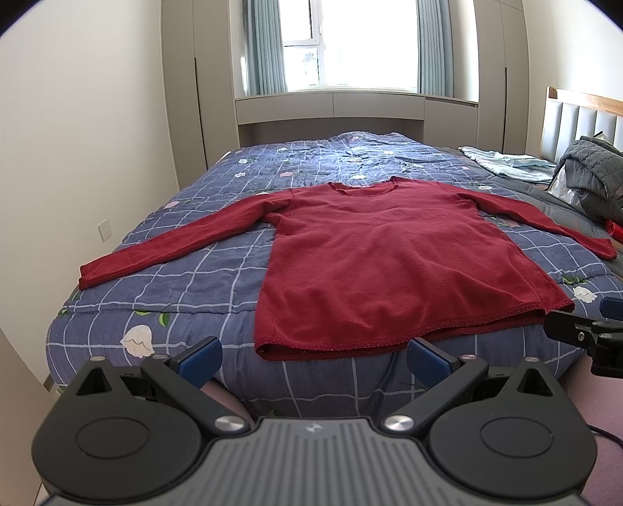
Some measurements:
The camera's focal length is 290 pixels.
Q1. Looking at this photo, what's the depth of the point at column 302, row 132 in centimeters? Number only.
A1. 208.6

Q2. What's the camera's distance to the point at column 465, row 274 in centimeters? Number only.
A2. 29.4

Q3. How far does the point at column 493, row 341 lie from the point of view of this shot in centimeters? Number only.
A3. 25.2

Q4. The point at column 509, row 361: more than 49 cm from the lens or not?
A4. No.

Q5. Estimate depth: the point at column 303, row 407. (Unit: centimeters) Number only.
A5. 26.6

